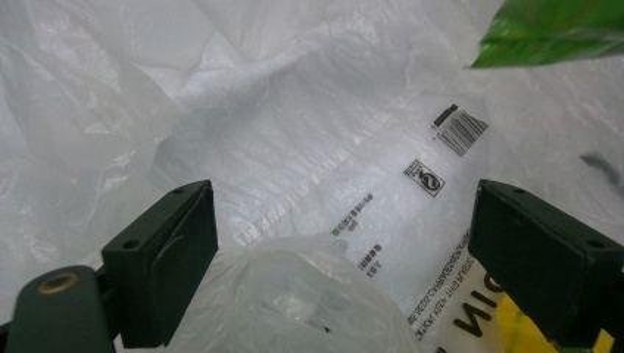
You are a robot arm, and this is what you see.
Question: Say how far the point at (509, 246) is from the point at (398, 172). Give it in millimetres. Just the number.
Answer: 98

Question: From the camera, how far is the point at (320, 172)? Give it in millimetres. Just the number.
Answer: 169

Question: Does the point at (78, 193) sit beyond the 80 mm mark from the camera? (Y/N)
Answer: Y

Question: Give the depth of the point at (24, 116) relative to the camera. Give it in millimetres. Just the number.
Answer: 159

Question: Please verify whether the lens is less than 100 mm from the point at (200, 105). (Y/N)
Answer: N

